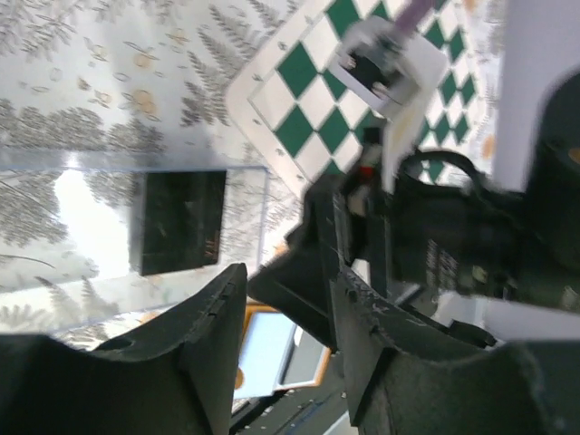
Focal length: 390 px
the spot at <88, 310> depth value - 11in
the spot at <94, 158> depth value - 10in
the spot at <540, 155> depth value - 5in
